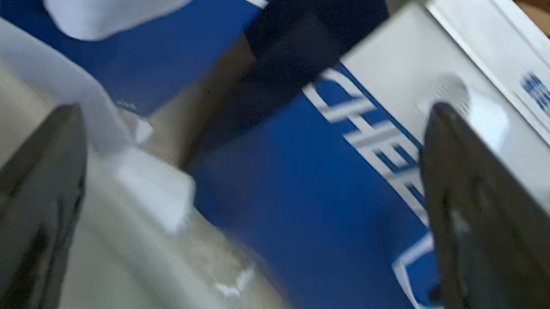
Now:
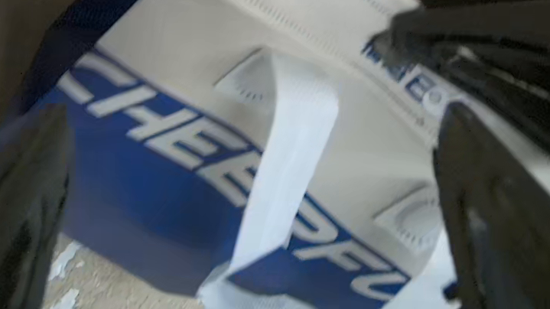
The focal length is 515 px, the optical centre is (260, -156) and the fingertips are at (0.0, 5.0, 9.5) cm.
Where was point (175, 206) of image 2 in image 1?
[364, 206]
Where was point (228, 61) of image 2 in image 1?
[430, 85]
